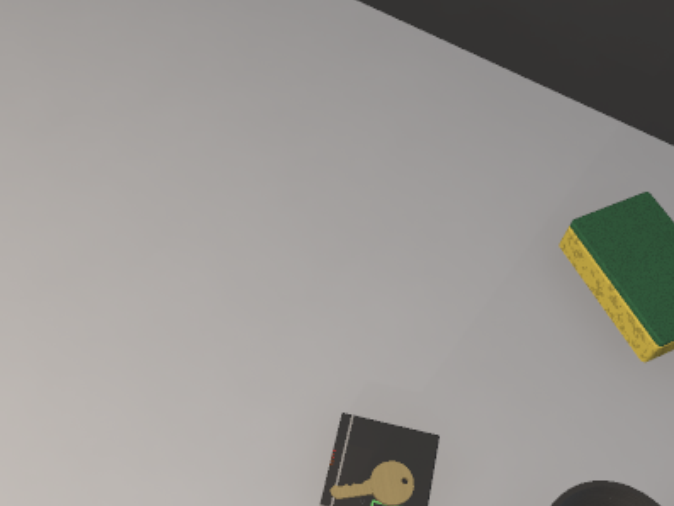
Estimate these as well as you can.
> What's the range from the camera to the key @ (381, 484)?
41.0 cm
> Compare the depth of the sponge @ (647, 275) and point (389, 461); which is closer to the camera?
Point (389, 461)
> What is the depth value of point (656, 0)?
67.8 cm
